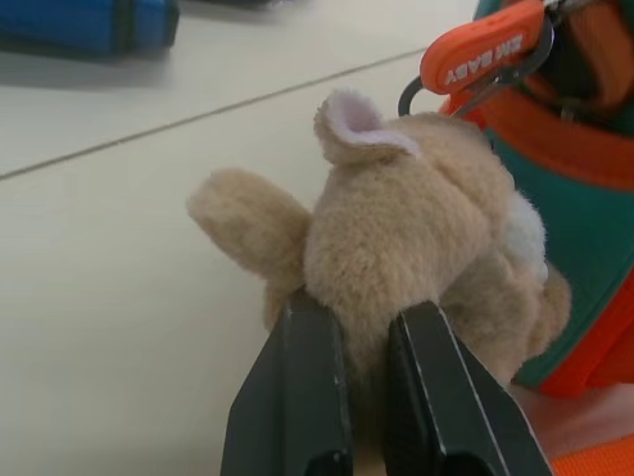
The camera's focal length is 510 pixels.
Q1. For this image, determine the depth of the spot at (487, 48). (in mm) Number only.
A1. 110

Q2. What's the difference between how far the spot at (616, 332) is and how far the spot at (433, 221) is from the camera in mm? Number only.
A2. 65

Q3. Checking: how far is the spot at (528, 450) from the spot at (268, 306) in mm? Number only.
A3. 50

Q4. Find the depth of the spot at (528, 450). (in mm) Number only.
A4. 59

Q5. Estimate depth: the spot at (485, 257). (in mm) Number only.
A5. 96

Q6. Along the viewing direction, how far away is the spot at (268, 306) in mm? Number only.
A6. 93

Q7. Q: distance between the spot at (433, 221) and the spot at (335, 250) in mm? Number only.
A7. 18

Q8. What depth would a depth sensor at the camera report for the spot at (335, 250) in mm? Number only.
A8. 81

